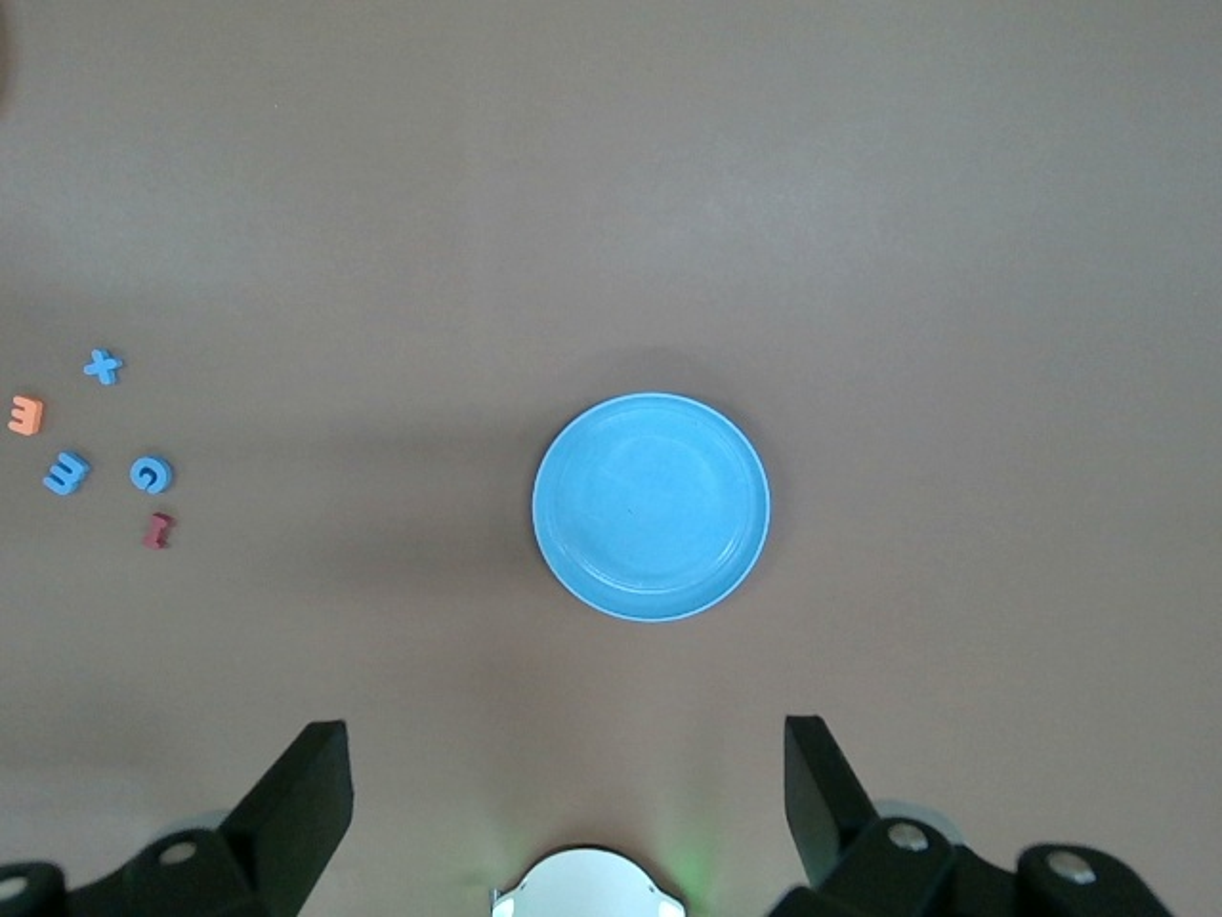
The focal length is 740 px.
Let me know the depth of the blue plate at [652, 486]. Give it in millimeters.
It's 630mm away.
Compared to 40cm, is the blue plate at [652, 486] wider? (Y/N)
N
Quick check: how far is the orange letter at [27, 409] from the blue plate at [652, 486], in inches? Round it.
Close to 21in.
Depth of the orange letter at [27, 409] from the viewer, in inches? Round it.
Roughly 25in from the viewpoint.
